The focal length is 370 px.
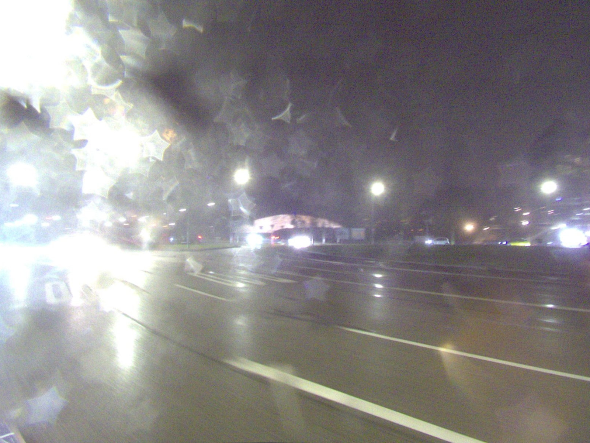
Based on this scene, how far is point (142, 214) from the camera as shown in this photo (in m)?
52.0

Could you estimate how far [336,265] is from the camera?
1659 centimetres

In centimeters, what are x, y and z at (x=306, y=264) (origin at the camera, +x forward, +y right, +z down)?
(1670, 51, 189)

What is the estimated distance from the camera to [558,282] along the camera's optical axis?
1087 centimetres

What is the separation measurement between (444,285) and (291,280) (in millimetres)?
4209

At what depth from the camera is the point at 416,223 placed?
6989 cm

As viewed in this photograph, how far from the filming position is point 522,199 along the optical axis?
220 ft

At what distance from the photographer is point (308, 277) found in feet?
40.0

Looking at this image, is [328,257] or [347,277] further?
[328,257]

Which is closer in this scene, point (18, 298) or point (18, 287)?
point (18, 298)

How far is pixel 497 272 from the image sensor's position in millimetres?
12754

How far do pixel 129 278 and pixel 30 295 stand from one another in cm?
325

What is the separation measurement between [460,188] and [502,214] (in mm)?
8138

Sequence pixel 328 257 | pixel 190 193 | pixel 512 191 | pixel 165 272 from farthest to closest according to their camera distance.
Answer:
pixel 512 191, pixel 190 193, pixel 328 257, pixel 165 272

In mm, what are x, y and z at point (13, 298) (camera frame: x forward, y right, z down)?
(7856, -6354, 1693)

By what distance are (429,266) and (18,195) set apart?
64.1m

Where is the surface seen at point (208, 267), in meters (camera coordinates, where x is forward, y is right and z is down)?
(15.75, -3.76, 1.93)

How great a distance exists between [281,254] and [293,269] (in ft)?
32.4

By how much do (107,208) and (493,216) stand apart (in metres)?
63.4

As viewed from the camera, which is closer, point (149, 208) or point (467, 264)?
point (467, 264)

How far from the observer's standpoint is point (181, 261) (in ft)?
64.9

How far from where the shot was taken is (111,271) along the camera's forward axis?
1385cm

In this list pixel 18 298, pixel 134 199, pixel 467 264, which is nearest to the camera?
pixel 18 298
